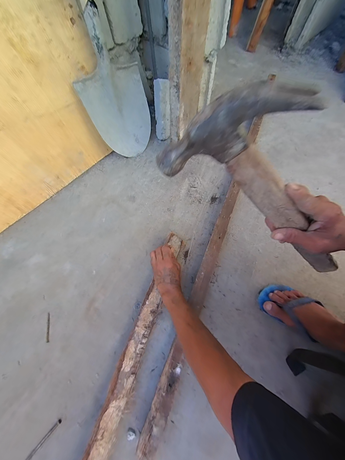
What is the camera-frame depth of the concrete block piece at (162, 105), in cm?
68.9
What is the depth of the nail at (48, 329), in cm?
47.3
